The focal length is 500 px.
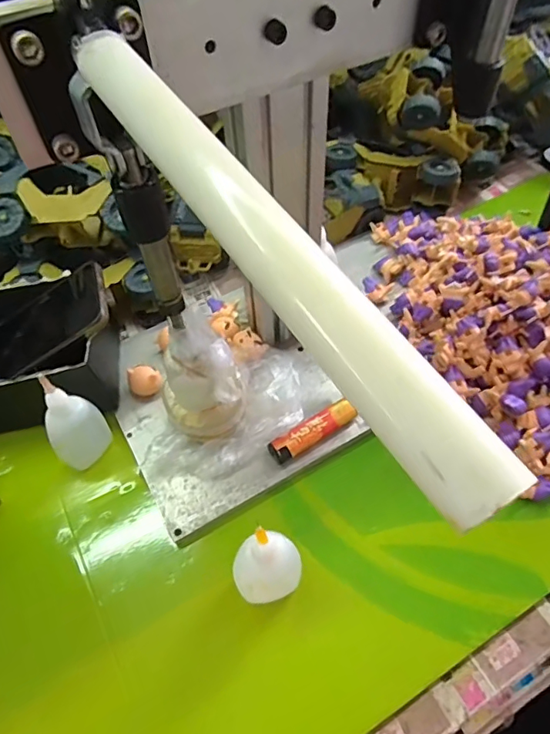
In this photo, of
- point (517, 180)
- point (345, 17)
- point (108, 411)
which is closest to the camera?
point (345, 17)

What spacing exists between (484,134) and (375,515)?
0.466 meters

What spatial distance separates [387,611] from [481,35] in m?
0.367

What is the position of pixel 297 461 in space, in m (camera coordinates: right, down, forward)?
(0.018, 0.076, 0.402)

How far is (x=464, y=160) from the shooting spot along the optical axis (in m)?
0.568

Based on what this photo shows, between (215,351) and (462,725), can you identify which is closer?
(462,725)

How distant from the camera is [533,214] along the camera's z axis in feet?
1.886

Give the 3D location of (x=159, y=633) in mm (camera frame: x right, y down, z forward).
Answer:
(-81, 186, 347)

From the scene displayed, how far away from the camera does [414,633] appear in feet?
1.113

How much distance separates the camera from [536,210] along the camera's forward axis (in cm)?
57.4

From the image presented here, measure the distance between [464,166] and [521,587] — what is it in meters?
0.451

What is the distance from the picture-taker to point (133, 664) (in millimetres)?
336

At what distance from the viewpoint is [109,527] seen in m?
0.387

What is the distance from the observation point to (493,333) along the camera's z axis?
1.446 feet

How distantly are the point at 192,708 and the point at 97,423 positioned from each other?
21.4cm

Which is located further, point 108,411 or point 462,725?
point 108,411

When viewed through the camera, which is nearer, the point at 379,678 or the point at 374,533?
the point at 379,678

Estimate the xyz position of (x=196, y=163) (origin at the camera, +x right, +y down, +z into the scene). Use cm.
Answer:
(-2.4, -6.1, 14.9)

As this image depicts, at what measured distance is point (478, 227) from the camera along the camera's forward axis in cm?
52.4

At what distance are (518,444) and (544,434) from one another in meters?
0.021

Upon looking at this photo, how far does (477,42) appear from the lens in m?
0.288

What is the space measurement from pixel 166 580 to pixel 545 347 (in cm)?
35.9

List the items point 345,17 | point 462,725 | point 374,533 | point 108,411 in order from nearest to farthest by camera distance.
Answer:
point 345,17, point 462,725, point 374,533, point 108,411
